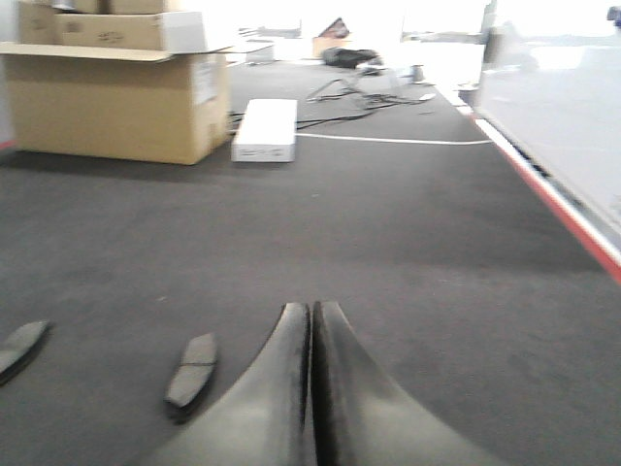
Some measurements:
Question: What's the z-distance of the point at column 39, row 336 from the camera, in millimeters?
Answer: About 522 millimeters.

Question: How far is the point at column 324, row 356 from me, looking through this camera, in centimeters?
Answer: About 9.6 centimeters.

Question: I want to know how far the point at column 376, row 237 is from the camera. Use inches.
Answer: About 31.3 inches.

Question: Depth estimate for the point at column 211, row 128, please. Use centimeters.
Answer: About 118.9 centimeters.

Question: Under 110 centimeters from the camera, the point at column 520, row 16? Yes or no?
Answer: No.

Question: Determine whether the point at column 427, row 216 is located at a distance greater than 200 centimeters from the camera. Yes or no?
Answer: No.

